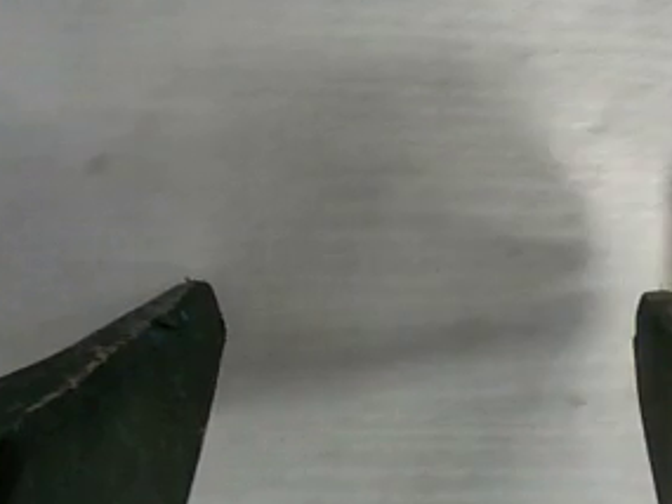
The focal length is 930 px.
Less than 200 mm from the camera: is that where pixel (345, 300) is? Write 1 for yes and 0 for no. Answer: 1
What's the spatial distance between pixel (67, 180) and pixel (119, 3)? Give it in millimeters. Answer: Around 29 mm, point to point.
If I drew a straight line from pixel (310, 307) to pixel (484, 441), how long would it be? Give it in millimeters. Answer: The distance is about 44 mm.
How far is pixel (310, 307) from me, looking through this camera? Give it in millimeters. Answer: Pixel (310, 307) sits about 160 mm away.
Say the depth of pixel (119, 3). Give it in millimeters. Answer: Looks like 138 mm.
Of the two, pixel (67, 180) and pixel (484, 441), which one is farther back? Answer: Farther: pixel (484, 441)
